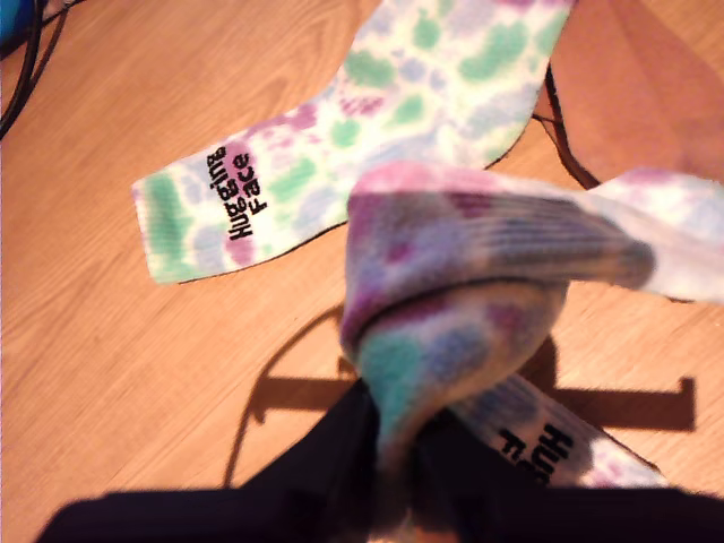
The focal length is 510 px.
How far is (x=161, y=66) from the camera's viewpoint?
308mm

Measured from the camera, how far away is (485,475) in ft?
0.27

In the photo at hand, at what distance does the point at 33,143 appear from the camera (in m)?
0.33

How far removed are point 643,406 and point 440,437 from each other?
0.15 metres

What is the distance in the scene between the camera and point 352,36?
274 mm

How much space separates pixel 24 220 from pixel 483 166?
276mm

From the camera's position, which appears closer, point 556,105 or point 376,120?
point 556,105

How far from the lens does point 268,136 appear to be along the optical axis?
0.26 m

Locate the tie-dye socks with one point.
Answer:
[373,157]

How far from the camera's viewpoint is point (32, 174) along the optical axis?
0.32m

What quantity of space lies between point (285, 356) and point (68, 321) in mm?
136

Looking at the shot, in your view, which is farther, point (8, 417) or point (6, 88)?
point (6, 88)

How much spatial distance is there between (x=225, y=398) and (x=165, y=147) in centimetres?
14.8

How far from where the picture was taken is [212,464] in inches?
9.97

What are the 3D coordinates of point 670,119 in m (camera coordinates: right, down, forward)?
(0.120, -0.063, 0.205)

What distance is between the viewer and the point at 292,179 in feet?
0.84

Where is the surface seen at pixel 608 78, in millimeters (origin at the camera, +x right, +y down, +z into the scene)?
(96, -80, 208)

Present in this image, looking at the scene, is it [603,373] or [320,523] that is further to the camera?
[603,373]
